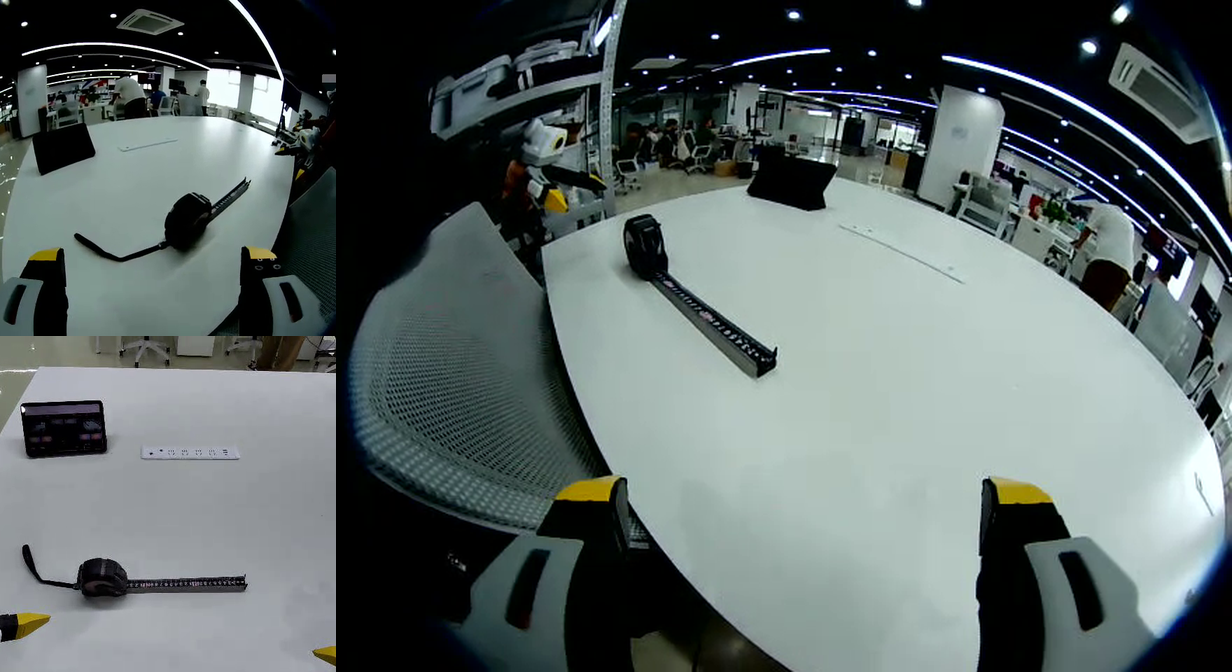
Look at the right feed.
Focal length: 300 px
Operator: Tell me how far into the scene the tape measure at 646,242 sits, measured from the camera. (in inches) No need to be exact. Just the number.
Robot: 14
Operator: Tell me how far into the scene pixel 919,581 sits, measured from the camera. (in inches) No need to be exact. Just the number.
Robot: 6
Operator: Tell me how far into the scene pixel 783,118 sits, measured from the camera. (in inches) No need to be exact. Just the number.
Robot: 191
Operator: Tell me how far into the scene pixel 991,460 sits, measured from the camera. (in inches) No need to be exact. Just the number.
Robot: 9
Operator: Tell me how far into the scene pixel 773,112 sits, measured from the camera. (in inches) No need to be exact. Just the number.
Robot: 191
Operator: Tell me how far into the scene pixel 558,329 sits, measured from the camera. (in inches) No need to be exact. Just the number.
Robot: 12
